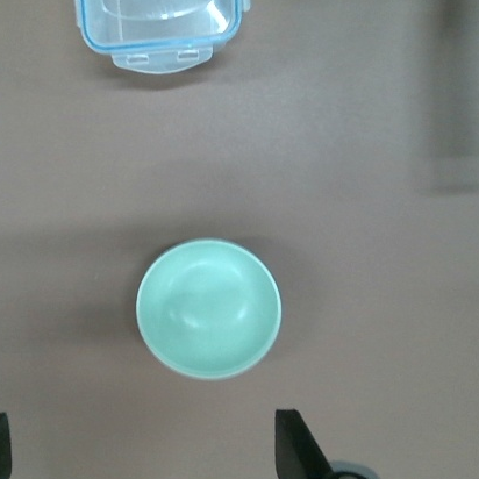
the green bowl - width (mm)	137
